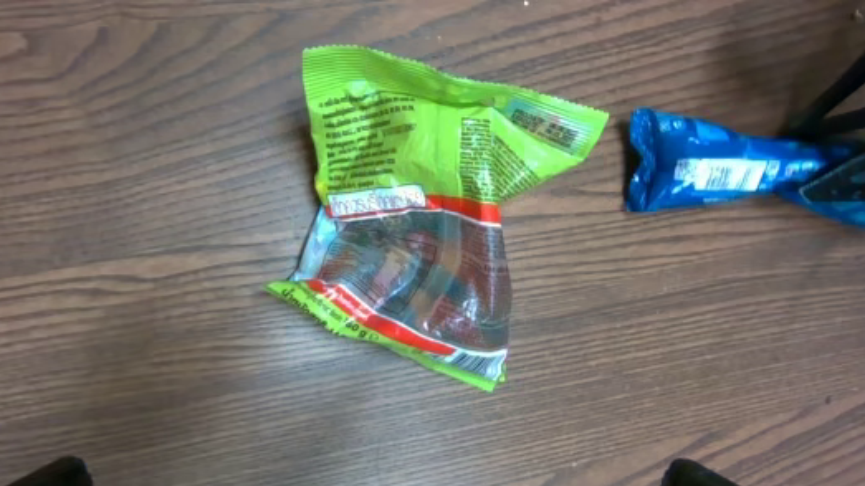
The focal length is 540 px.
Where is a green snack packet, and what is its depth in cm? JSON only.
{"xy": [437, 142], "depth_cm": 24.8}
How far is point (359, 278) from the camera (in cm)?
26.4
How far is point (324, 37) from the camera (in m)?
0.30
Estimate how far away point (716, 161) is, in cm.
30.5
